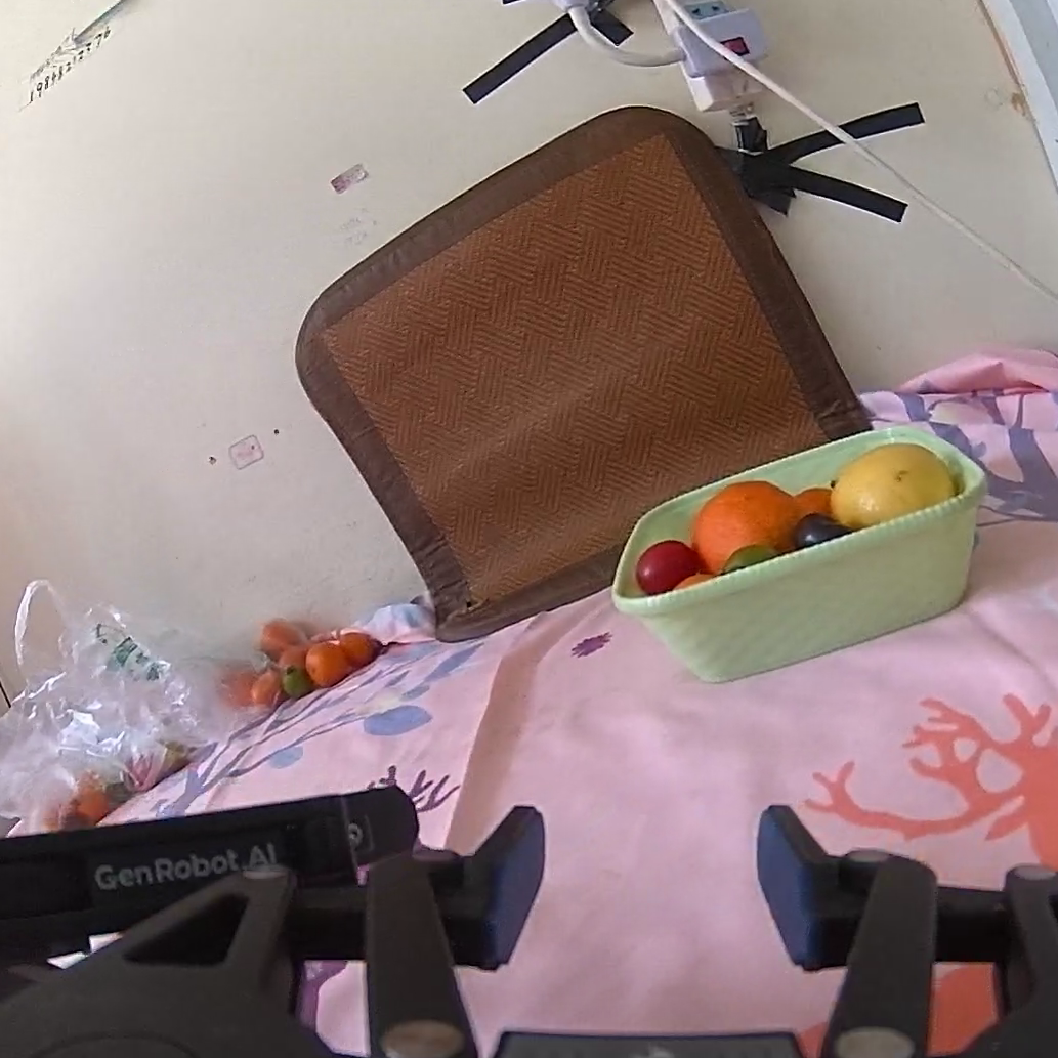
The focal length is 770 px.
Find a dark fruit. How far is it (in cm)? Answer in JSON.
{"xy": [814, 529], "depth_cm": 32.1}
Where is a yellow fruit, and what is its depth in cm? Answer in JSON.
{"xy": [888, 482], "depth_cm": 32.0}
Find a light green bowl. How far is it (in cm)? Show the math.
Location: (854, 589)
Opposite edges: (633, 616), (984, 493)
Size in pixels = √((984 − 633)² + (616 − 493)²) = 372 px
Real size ≈ 15.4 cm
Depth = focal length × real size / size in pixels = 770 × 15.4 / 372 = 31.9 cm
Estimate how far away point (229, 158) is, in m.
0.501
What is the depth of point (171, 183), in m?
0.506
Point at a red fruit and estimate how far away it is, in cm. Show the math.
Location: (666, 565)
Opposite edges: (636, 582), (693, 549)
Size in pixels = √((693 − 636)² + (582 − 549)²) = 66 px
Real size ≈ 3.1 cm
Depth = focal length × real size / size in pixels = 770 × 3.1 / 66 = 36.2 cm
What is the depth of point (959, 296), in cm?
54.9
